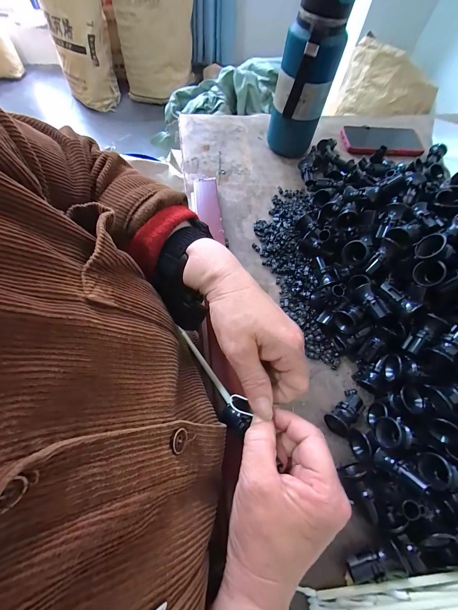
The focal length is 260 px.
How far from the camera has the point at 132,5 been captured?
4.410 ft

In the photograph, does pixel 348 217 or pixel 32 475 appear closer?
pixel 32 475

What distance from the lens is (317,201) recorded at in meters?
0.45

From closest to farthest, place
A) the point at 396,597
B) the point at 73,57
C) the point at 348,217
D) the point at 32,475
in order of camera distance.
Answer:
the point at 32,475, the point at 396,597, the point at 348,217, the point at 73,57

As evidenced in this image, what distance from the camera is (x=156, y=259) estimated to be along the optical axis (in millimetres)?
239

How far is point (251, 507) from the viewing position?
0.17m

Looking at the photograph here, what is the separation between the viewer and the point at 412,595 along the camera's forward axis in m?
0.22

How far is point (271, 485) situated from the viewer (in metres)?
0.17

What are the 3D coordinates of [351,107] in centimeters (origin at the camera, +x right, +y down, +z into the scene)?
(43.1, -69.8, 92.2)

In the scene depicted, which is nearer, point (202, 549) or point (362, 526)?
point (202, 549)

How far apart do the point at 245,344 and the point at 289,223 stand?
290 mm

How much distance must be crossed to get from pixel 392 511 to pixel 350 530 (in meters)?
0.05

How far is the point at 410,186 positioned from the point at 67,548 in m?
0.47

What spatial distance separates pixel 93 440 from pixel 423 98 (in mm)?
1246

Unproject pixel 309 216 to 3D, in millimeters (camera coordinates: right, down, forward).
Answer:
(121, -132, 390)

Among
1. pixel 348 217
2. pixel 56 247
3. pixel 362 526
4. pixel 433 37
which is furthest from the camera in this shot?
pixel 433 37

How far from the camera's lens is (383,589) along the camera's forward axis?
9.05 inches

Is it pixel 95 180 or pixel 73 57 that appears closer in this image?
pixel 95 180

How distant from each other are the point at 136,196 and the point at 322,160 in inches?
15.91

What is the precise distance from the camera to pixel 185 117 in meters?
0.55

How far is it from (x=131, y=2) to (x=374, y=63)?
4.367 ft

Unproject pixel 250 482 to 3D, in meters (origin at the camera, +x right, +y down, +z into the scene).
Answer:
(0.014, 0.117, 0.172)

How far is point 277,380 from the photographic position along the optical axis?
0.23 metres
